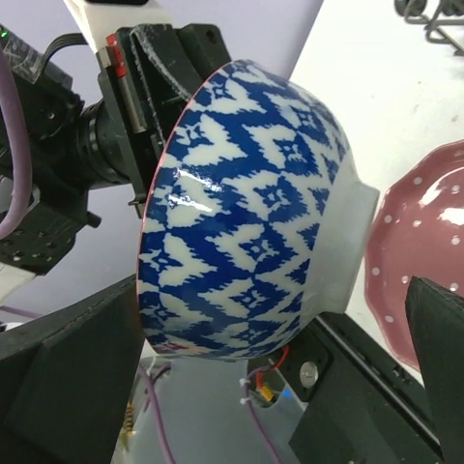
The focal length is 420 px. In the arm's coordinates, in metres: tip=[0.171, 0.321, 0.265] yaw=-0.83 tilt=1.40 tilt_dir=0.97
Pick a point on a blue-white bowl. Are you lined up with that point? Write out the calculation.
Blue-white bowl: at (251, 253)
Going straight down, the gripper lands at: (278, 282)
Error right in the image ≈ 0.023 m (measured parallel to the ground, though from here the point appears left of the landing spot)
Error up in the image ≈ -0.002 m
Image right, in the arm's axes = (cos(yaw), sin(yaw)) = (cos(-0.83), sin(-0.83)) = (0.675, -0.738)
Image up, in the arm's axes = (-sin(yaw), cos(yaw)) = (0.738, 0.675)
Move = error right * image right + error up * image up = 0.023 * (0.675, -0.738) + (-0.002) * (0.738, 0.675) = (0.014, -0.018) m
Goal = tip + move = (0.171, 0.321) + (0.014, -0.018) = (0.185, 0.303) m
Length of the move = sqrt(0.014^2 + (-0.018)^2) = 0.023 m
Lined up (within 0.02 m)? 0.023 >= 0.02, so no
